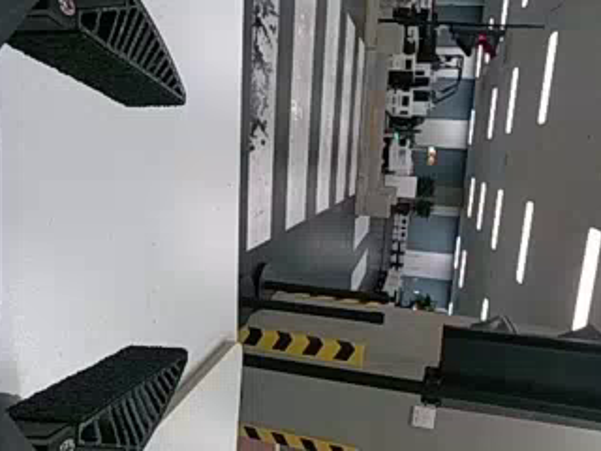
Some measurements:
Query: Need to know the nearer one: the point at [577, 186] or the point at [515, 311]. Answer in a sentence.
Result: Measured from the camera, the closer of the point at [577, 186] and the point at [515, 311] is the point at [577, 186].
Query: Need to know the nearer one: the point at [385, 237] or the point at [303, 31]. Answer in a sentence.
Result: Measured from the camera, the closer of the point at [385, 237] and the point at [303, 31] is the point at [303, 31].
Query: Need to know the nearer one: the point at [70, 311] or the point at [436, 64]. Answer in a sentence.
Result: Measured from the camera, the closer of the point at [70, 311] and the point at [436, 64] is the point at [70, 311].
